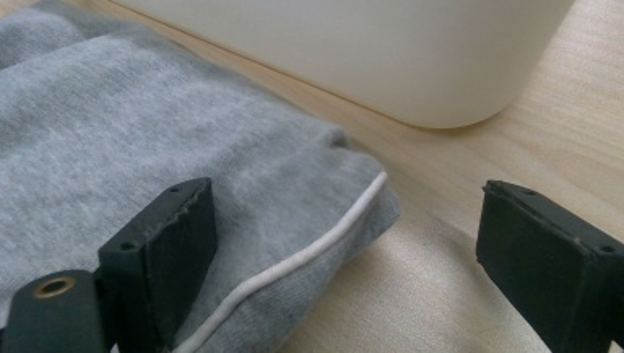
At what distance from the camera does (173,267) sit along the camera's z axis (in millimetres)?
72

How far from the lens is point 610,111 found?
127mm

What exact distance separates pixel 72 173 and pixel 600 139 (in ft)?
0.601

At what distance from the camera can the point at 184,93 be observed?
14.3 centimetres

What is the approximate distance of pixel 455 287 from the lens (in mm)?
106

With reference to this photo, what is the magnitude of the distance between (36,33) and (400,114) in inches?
6.82

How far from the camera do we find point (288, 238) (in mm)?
92

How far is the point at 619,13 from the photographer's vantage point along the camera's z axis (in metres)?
0.150

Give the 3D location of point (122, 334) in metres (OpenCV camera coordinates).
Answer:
(-0.034, 0.029, 0.064)

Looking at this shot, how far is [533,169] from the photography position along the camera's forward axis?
0.395 feet

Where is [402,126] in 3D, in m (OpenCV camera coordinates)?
(0.035, -0.019, 0.136)

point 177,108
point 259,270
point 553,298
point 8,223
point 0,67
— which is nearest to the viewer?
point 553,298

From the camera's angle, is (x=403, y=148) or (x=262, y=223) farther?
(x=403, y=148)

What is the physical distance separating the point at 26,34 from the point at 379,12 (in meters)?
0.170

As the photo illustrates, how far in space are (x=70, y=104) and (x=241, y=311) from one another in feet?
0.374

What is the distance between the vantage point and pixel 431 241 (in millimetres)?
114

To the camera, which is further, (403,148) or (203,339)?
(403,148)
